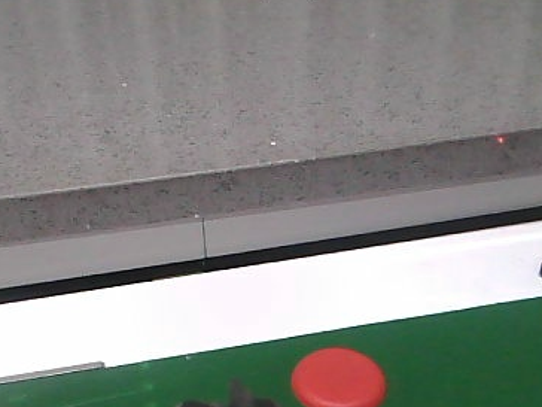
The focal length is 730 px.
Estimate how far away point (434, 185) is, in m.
0.59
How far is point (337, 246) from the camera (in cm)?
62.5
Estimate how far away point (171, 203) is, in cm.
56.0
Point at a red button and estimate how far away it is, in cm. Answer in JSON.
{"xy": [337, 380], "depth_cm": 30.9}
